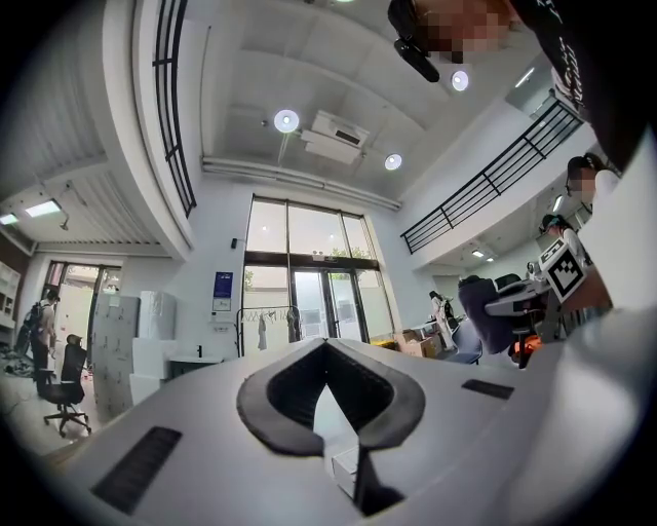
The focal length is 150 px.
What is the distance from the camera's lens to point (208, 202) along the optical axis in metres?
2.767

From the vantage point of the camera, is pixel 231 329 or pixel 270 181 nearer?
pixel 231 329

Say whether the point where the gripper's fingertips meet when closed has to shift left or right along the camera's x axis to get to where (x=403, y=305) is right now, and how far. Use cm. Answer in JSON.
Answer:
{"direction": "right", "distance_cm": 206.2}

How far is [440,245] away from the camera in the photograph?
3711 mm

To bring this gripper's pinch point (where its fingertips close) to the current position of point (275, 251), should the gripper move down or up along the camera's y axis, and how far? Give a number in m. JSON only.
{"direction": "up", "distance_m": 0.322}

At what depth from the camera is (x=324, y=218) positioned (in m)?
4.270

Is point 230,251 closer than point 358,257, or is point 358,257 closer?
point 230,251

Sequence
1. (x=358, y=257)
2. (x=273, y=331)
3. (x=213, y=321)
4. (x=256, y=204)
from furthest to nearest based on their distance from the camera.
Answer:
1. (x=358, y=257)
2. (x=256, y=204)
3. (x=273, y=331)
4. (x=213, y=321)

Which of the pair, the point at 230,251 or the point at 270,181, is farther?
the point at 270,181

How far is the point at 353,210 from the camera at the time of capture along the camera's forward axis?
4730 millimetres

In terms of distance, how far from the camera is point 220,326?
2025mm

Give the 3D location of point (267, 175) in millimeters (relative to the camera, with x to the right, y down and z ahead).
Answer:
(-1371, -2163, 3369)

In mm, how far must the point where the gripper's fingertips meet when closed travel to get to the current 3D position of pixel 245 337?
2818

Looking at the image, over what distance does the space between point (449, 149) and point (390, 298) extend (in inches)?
192.52

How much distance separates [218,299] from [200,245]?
108.1 cm

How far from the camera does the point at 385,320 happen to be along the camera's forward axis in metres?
3.613

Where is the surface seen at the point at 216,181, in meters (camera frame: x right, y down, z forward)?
(-2.595, -1.993, 3.051)

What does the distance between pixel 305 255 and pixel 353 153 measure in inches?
118.43

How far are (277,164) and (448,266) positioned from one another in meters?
7.062

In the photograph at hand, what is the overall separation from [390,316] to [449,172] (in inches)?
177.12

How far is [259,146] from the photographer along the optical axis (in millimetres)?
3555

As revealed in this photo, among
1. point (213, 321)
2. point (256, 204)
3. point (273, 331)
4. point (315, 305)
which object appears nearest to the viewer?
point (213, 321)

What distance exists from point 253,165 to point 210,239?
6.602 ft

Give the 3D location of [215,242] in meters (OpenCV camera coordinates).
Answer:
(-2.004, -0.385, 2.518)

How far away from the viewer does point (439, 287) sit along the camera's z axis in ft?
15.716

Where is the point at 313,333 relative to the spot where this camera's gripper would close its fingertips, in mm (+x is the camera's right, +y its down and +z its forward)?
(-202, 1280, 2711)

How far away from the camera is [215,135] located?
8.324ft
